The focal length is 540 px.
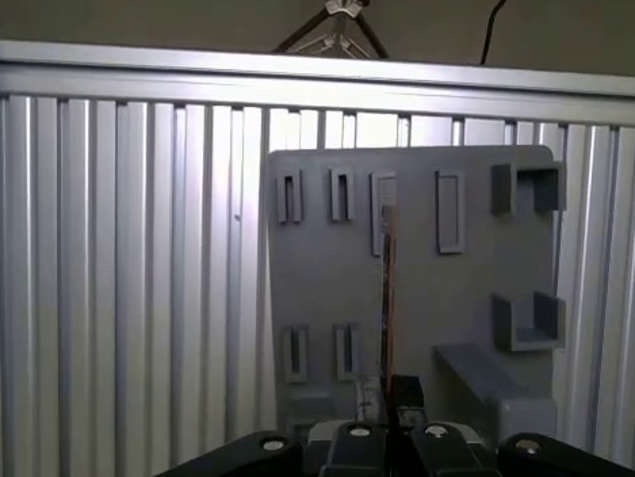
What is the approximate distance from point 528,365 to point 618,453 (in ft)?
0.35

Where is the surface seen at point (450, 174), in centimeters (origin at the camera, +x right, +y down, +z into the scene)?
(9.2, -4.5, 36.8)

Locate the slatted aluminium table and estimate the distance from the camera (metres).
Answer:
(114, 258), 0.383 metres

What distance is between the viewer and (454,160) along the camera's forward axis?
0.38 m

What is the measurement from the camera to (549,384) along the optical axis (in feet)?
1.29

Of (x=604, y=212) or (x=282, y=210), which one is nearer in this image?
(x=282, y=210)

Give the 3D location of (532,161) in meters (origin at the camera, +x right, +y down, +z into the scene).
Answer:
(0.154, -0.055, 0.376)

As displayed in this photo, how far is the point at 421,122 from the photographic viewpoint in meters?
0.38

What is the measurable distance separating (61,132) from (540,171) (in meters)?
0.33

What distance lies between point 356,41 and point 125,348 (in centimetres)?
74.2

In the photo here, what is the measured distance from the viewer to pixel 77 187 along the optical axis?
38.0cm

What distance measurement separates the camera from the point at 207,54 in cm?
37.3

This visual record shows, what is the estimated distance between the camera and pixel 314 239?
37.6 centimetres

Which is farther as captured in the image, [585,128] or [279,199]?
[585,128]

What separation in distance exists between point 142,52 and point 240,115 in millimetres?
77

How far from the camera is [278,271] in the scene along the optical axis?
14.88 inches

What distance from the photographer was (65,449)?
0.39 meters

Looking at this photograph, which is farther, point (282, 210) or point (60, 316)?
point (60, 316)
